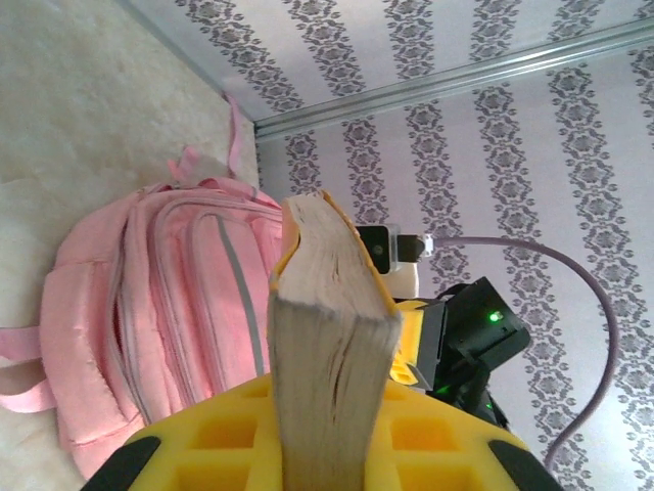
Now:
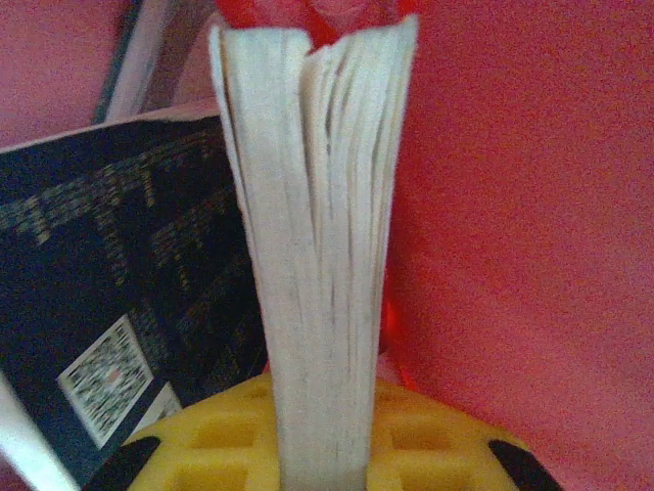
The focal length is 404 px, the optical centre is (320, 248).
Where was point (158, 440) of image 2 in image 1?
on the gripper
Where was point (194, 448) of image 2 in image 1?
on the gripper
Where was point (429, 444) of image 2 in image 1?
on the gripper
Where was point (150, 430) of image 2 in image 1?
on the gripper
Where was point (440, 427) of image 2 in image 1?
on the gripper
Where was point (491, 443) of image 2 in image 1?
on the gripper
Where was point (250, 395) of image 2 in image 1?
on the gripper
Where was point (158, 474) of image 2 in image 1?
on the gripper
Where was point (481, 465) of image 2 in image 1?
on the gripper
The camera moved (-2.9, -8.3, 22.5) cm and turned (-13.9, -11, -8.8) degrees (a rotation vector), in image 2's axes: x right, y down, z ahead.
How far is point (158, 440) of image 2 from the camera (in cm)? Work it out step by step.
Same point in image 1: it moves with the camera, so can't triangulate
Depth by eye ≈ 6.3 cm
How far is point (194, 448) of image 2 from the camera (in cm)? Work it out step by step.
Same point in image 1: it moves with the camera, so can't triangulate
Depth by eye ≈ 6.2 cm
